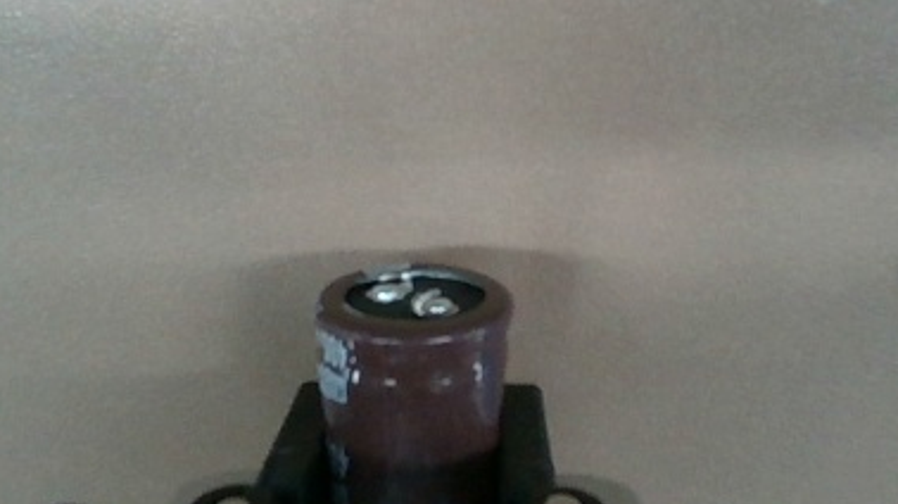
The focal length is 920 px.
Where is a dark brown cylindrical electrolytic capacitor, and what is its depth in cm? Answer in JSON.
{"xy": [412, 336], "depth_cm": 12.4}
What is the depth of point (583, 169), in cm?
16.5
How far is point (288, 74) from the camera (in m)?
0.164
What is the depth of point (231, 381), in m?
0.174
